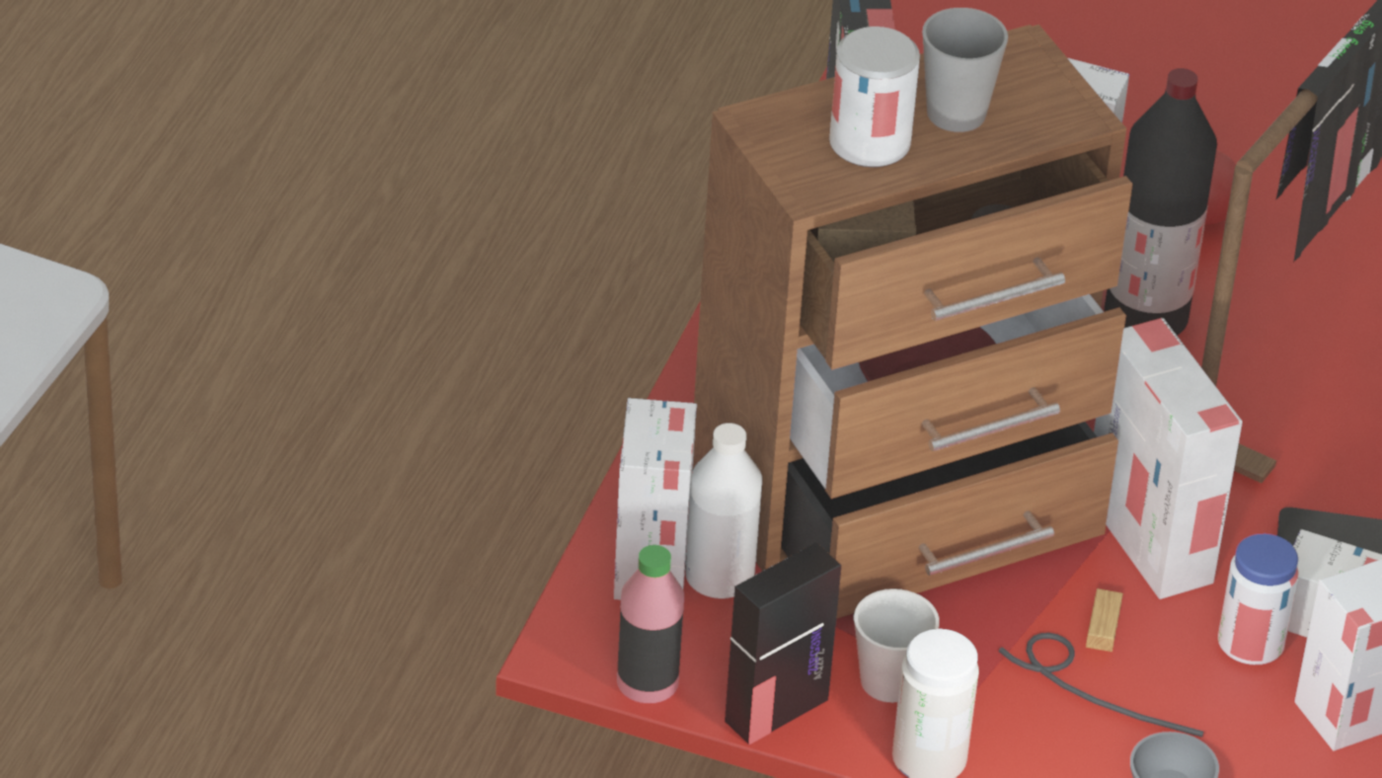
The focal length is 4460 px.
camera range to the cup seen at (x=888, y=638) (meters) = 4.20
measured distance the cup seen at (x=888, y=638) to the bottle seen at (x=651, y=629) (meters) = 0.25
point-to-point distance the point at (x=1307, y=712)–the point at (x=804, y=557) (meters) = 0.51
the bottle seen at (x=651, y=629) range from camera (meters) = 4.10
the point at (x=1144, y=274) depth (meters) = 4.51
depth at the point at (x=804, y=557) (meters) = 4.06
